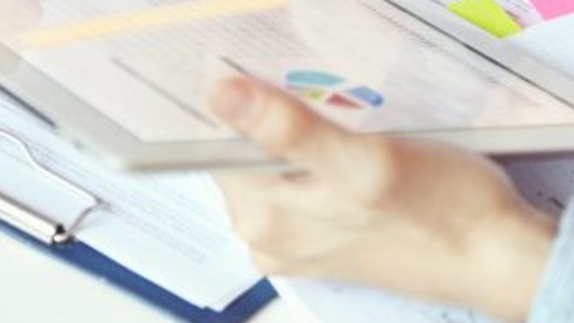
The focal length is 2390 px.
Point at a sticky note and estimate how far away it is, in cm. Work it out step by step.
Location: (485, 15)
Edge pixels: (451, 2), (520, 29)
Size in the image = √((520 − 451)² + (29 − 2)²) = 74 px
Physical size ≈ 3.0 cm
Depth = focal length × physical size ÷ size in the image = 2390 × 3.0 ÷ 74 = 96.9 cm
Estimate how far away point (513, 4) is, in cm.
98.3
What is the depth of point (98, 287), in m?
0.84
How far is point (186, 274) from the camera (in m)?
0.84
